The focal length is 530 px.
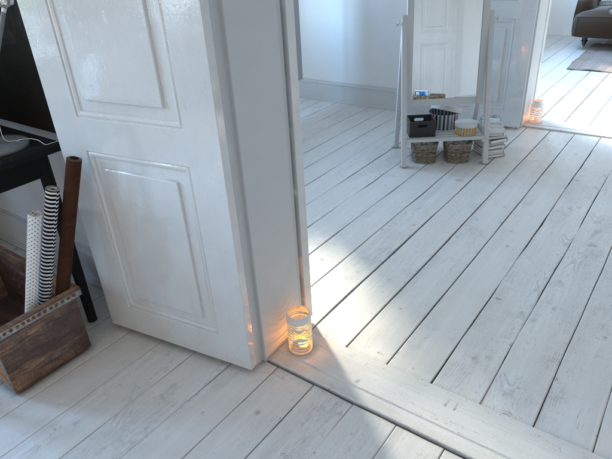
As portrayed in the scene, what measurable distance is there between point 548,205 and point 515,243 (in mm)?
484

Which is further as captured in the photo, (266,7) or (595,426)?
(595,426)

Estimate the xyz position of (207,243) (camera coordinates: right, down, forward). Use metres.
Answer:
(-0.31, 0.01, 1.66)

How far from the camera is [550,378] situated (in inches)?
70.2

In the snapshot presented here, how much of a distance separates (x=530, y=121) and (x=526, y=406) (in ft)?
9.61

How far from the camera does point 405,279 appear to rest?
7.68 ft

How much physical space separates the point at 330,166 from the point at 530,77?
165 cm

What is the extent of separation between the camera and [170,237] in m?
1.73

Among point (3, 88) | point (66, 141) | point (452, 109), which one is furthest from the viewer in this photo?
point (452, 109)

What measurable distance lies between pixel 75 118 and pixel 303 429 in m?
1.21

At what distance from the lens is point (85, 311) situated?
7.10ft

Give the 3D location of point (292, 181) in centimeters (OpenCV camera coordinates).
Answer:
(-5, -20, 180)

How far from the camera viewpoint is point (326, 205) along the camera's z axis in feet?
9.92

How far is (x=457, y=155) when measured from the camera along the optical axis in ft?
11.2

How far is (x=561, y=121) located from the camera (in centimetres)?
407

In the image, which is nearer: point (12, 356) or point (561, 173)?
point (12, 356)

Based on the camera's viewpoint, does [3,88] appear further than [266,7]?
Yes

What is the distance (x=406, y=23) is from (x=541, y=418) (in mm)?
2410

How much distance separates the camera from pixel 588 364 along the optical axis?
1.83m

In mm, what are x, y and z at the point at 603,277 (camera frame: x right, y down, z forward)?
(1277, 162, 2272)

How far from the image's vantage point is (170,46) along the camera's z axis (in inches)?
54.3

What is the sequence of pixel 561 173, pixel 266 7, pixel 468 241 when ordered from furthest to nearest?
pixel 561 173 > pixel 468 241 > pixel 266 7

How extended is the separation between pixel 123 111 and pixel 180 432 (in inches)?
39.6
